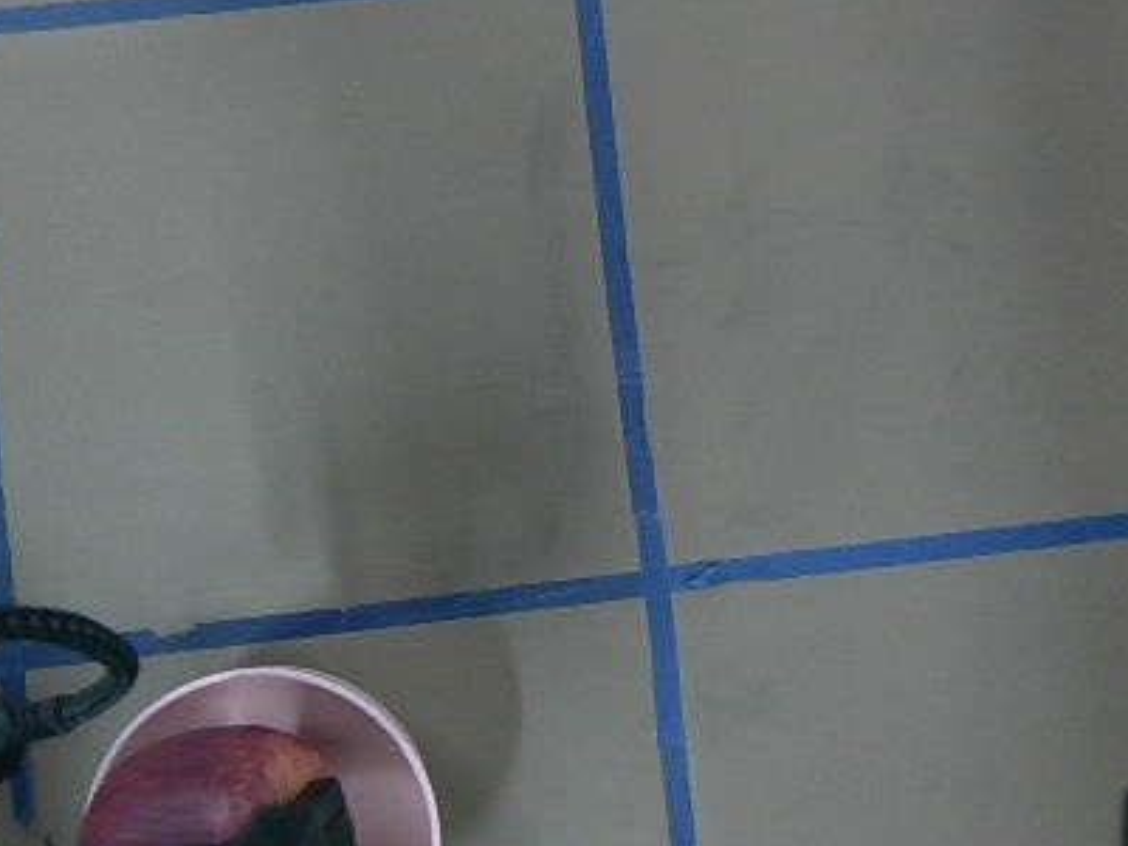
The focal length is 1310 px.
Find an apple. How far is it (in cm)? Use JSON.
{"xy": [190, 791], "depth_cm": 41.2}
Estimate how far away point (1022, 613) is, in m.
0.50
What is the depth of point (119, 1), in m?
0.49
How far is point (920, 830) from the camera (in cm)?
49.4
